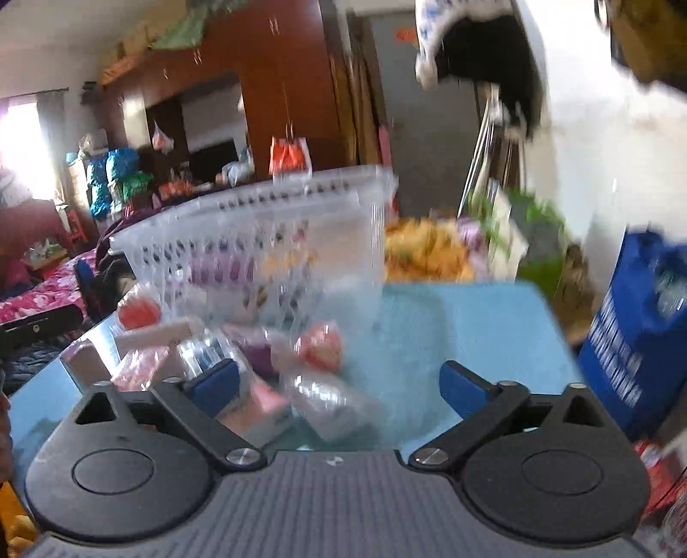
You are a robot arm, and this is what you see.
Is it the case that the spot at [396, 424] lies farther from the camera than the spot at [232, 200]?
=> nope
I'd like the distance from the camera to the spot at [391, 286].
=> Maybe 0.35 m.
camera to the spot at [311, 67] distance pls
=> I'd say 2.02 m.
